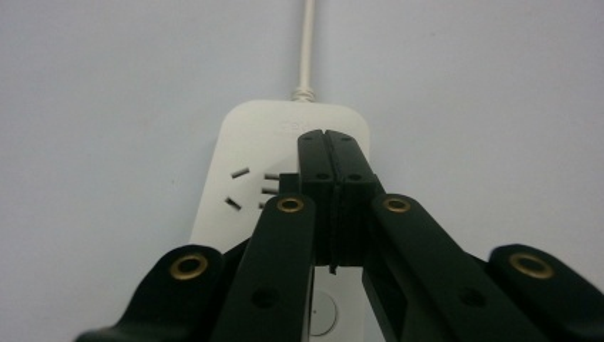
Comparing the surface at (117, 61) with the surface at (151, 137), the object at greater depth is the surface at (117, 61).
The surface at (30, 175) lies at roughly 18.4 cm from the camera.
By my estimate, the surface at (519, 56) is 20.0 cm from the camera.
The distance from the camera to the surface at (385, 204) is 7.7 cm.
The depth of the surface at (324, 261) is 9.0 cm.
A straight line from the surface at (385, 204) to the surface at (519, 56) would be 19.1 cm long.
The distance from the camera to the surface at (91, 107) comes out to 20.5 cm.
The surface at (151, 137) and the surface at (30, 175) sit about 7.4 cm from each other.
